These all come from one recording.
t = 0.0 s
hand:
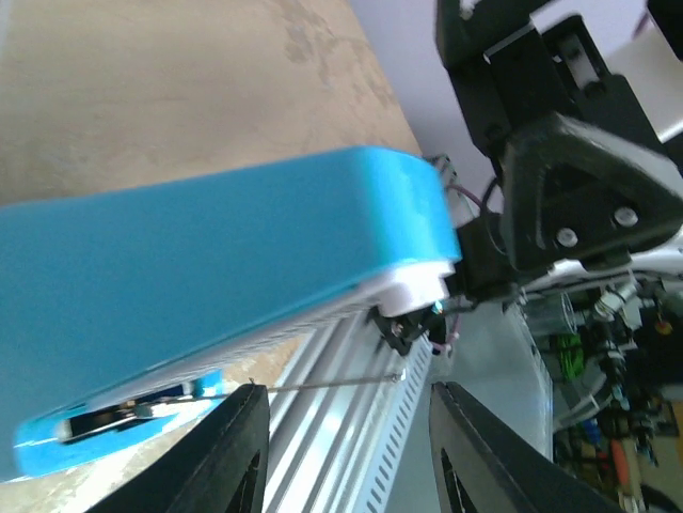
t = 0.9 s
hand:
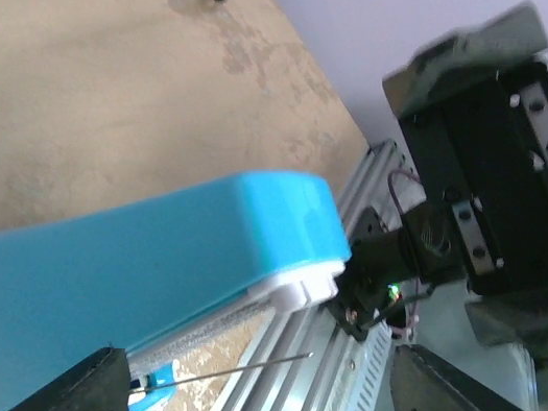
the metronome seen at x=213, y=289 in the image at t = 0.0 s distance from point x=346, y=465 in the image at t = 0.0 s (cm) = 29.8
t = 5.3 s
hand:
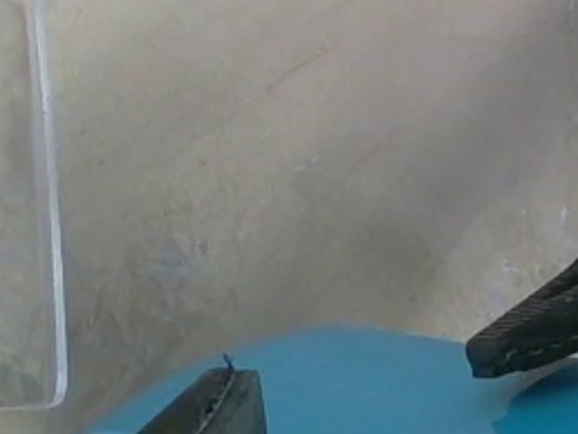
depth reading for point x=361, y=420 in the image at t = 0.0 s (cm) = 37.0
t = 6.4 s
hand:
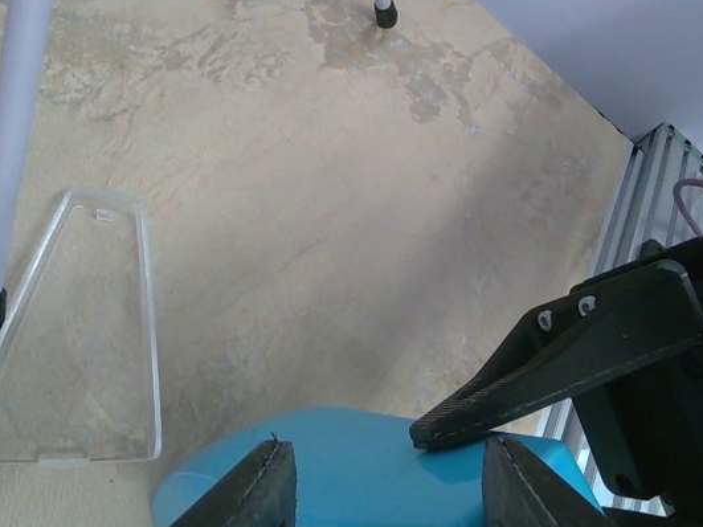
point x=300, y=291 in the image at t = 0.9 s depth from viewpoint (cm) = 9.5
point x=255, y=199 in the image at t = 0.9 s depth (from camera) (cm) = 9.3
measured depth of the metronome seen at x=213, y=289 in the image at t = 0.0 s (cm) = 9.3
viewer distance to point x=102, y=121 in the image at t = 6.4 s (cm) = 32.0
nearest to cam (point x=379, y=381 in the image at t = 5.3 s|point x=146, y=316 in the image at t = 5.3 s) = point x=379, y=381 in the image at t = 5.3 s
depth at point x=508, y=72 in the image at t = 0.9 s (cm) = 19.7
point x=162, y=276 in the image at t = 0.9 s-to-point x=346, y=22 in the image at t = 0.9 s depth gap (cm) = 56.1
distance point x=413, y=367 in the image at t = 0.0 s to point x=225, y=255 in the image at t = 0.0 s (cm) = 40.6
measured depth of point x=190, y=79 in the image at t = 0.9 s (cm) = 40.5
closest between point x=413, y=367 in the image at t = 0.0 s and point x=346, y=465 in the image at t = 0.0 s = point x=346, y=465 in the image at t = 0.0 s
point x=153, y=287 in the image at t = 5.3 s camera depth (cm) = 29.7
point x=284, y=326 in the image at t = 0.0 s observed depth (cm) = 9.0
